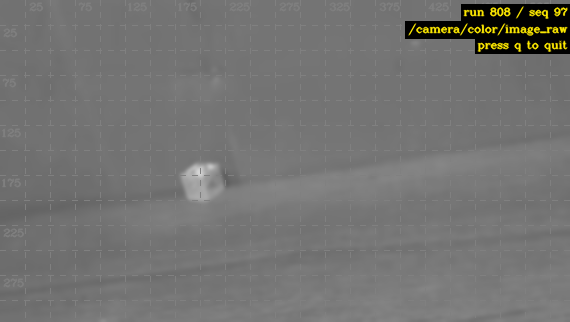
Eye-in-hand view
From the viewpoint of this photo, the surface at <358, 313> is 40.2 centimeters away.
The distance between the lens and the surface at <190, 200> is 63.1 centimeters.
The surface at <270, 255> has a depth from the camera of 49.5 centimeters.
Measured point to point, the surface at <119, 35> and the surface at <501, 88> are 36.1 centimeters apart.
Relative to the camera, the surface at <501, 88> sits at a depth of 57.5 centimeters.
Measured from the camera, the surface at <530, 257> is 42.3 centimeters away.
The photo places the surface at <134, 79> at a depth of 61.9 centimeters.
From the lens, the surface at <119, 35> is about 60.3 centimeters away.
